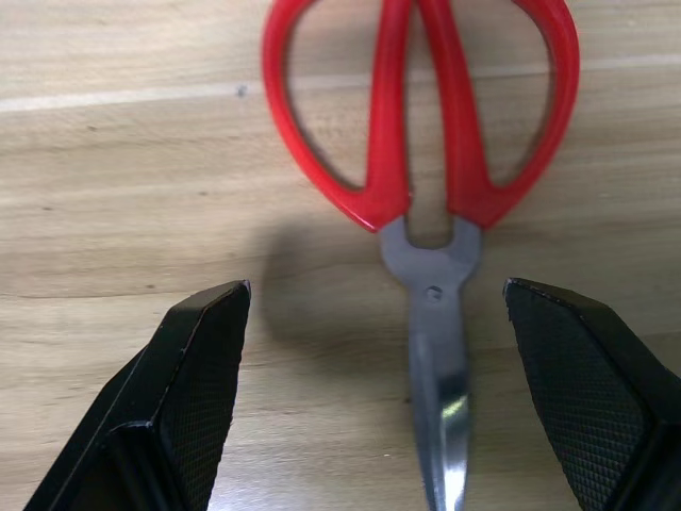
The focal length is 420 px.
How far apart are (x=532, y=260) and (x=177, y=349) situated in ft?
0.317

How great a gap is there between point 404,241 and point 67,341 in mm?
99

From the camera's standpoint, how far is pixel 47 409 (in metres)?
0.117

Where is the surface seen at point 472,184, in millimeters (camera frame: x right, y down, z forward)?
(37, -19, 115)

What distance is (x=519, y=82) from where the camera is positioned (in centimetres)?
12.6

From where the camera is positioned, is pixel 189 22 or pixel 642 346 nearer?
pixel 642 346

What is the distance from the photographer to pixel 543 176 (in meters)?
0.122

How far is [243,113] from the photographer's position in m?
0.127

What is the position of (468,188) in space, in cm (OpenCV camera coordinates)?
(3.6, -1.8, 11.5)

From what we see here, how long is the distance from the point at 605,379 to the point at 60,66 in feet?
0.540

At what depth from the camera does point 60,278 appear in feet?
0.393

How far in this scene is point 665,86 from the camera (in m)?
0.128

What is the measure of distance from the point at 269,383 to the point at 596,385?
7.9 centimetres

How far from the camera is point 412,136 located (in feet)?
0.403

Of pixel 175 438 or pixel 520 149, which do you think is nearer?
pixel 175 438

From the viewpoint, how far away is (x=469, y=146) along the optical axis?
117 mm

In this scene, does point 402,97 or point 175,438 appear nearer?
point 175,438
